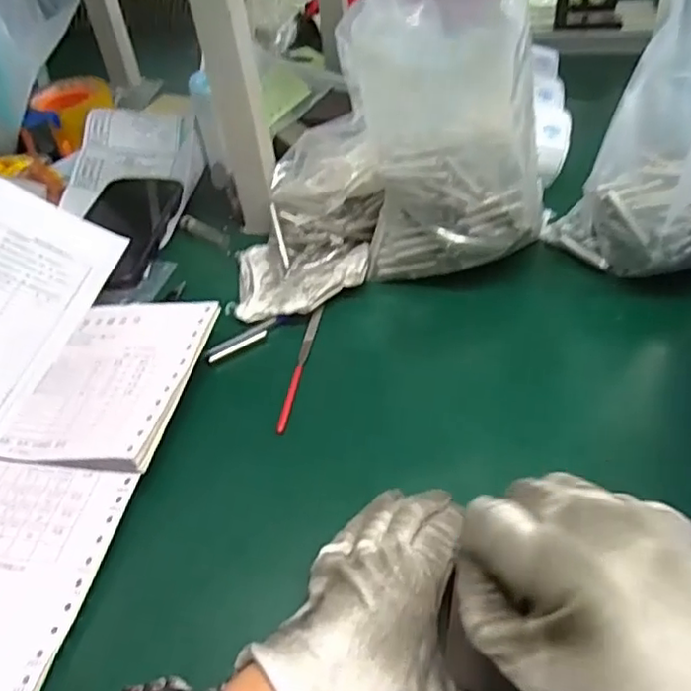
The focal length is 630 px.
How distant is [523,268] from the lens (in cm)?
54.4

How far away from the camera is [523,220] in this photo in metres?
0.46

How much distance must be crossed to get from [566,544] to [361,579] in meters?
0.11

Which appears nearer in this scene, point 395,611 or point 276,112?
point 395,611

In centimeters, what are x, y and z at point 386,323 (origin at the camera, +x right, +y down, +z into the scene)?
(3.4, -1.8, 52.5)

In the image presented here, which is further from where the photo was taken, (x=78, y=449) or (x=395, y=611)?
(x=78, y=449)

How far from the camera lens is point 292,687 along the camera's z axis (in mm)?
248

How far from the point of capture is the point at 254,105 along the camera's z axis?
501 millimetres

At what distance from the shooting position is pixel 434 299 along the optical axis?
538 millimetres

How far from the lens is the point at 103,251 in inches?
20.84

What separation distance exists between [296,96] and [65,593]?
529 millimetres

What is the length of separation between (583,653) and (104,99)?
76.9 cm

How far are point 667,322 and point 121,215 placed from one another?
73.1 centimetres

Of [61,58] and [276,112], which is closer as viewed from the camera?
[276,112]

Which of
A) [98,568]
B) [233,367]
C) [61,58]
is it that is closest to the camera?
[98,568]

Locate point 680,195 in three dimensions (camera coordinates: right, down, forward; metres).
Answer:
(0.223, -0.100, 0.420)

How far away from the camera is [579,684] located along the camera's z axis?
207mm

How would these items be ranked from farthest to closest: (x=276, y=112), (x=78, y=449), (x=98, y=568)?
(x=276, y=112)
(x=78, y=449)
(x=98, y=568)

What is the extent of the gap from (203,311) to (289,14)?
642 mm

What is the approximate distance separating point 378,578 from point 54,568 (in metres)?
0.19

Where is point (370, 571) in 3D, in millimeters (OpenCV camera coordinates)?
(12, 105, 293)

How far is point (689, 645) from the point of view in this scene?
0.670 ft

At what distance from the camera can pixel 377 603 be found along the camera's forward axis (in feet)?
0.91
